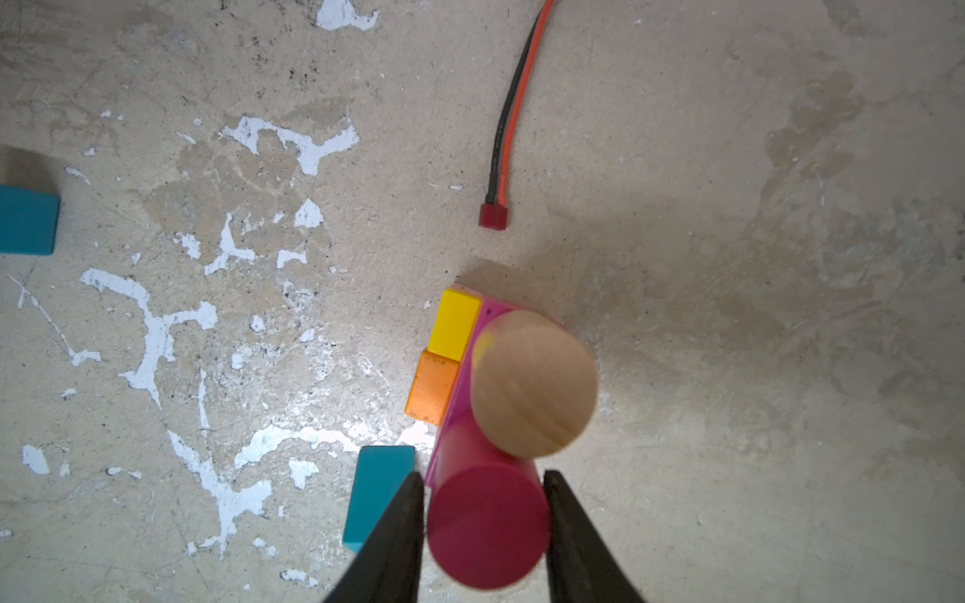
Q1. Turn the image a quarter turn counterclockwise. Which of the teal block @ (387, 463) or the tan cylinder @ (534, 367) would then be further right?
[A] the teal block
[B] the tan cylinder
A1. [A]

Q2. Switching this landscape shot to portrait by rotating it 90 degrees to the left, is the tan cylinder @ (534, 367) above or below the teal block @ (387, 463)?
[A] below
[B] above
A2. [B]

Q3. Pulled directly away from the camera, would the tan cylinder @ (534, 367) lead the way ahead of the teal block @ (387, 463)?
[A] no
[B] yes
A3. [A]

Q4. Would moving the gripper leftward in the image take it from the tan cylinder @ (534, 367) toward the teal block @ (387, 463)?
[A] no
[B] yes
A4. [B]

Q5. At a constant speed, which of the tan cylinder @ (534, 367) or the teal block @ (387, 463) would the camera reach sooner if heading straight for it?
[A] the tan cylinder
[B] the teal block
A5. [A]

